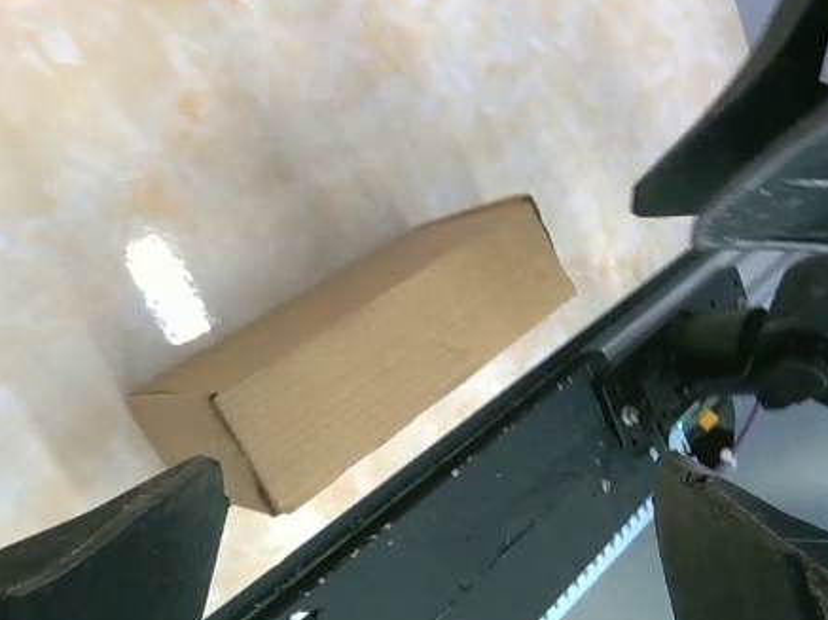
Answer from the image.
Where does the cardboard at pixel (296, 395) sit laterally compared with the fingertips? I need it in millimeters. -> Centering the tool tip on the cardboard at pixel (296, 395) calls for a sideways translation of 50 millimeters left.
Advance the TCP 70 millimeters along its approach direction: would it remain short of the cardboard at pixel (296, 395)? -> Yep.
